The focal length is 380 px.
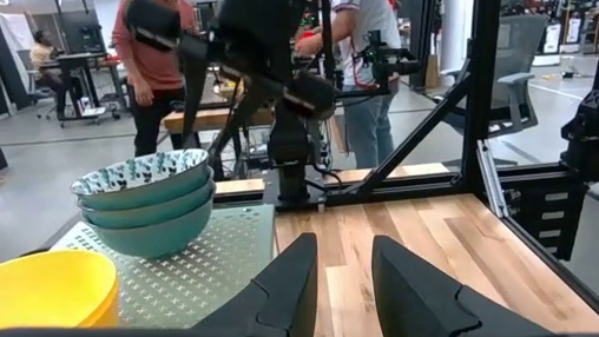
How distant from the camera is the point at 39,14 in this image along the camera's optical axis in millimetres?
5390

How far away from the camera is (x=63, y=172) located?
405.1cm

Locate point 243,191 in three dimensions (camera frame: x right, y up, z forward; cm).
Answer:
(-12.3, -5.2, 85.2)

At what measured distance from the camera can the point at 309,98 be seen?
1.189 feet

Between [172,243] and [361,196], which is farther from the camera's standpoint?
[361,196]

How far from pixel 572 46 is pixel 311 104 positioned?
18.895 feet

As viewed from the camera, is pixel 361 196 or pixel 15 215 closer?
pixel 361 196

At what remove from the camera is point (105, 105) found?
6.038 metres

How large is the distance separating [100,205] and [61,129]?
6.264 m

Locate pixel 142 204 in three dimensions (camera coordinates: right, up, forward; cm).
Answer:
(-13.1, -3.0, 32.1)

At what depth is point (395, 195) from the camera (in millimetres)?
790

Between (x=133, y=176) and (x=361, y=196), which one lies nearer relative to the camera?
(x=133, y=176)

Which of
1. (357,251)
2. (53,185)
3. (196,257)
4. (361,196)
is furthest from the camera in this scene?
(53,185)

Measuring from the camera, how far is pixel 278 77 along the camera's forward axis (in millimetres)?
349

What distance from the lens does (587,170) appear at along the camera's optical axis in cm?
77.1

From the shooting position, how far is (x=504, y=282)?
0.516m

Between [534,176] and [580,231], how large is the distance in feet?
6.555

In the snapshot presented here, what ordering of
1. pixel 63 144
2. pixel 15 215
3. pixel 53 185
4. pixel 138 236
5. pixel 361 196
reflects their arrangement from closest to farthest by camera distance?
pixel 138 236 → pixel 361 196 → pixel 15 215 → pixel 53 185 → pixel 63 144

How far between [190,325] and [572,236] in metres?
0.867

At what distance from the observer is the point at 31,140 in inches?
207.77

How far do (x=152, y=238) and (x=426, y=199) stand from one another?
59.5 cm

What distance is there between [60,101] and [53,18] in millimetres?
1137

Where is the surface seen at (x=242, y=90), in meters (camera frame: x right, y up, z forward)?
(-0.053, 0.072, 0.361)
